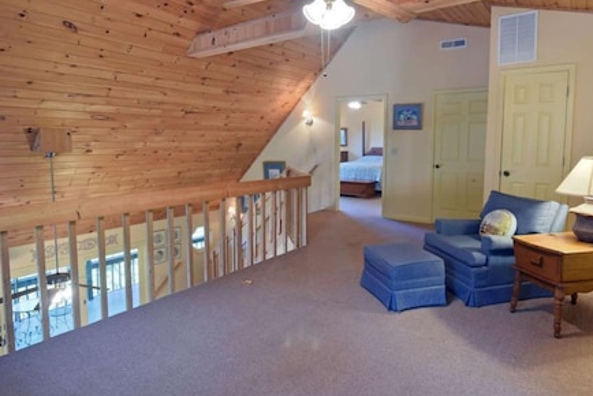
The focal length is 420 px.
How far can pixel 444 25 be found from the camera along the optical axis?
5797mm

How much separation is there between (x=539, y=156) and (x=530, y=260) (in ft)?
7.12

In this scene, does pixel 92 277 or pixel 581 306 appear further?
pixel 92 277

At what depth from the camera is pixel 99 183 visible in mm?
5615

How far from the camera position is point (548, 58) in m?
4.26

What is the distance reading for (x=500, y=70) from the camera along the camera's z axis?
15.2 feet

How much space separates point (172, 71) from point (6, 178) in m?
2.09

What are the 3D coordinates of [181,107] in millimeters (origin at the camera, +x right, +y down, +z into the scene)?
(-1431, -1146, 5291)

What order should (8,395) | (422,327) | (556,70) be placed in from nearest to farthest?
1. (8,395)
2. (422,327)
3. (556,70)

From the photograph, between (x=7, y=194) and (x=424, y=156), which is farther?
(x=424, y=156)

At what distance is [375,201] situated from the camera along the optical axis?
28.2ft

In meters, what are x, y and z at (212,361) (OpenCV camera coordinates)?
(-0.48, 0.93, 2.51)

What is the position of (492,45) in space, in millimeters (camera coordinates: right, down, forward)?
(2261, -1758, 4647)

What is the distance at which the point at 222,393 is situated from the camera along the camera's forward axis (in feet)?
7.20

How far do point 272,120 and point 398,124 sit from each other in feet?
6.89

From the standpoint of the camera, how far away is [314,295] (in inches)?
137

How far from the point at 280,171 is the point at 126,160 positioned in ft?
9.32

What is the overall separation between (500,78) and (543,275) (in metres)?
2.76

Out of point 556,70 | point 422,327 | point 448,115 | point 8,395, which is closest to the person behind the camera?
point 8,395

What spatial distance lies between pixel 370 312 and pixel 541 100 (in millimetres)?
3102

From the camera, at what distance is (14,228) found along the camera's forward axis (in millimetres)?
2366

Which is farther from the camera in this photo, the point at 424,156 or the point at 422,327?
the point at 424,156

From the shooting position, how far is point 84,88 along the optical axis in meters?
4.20
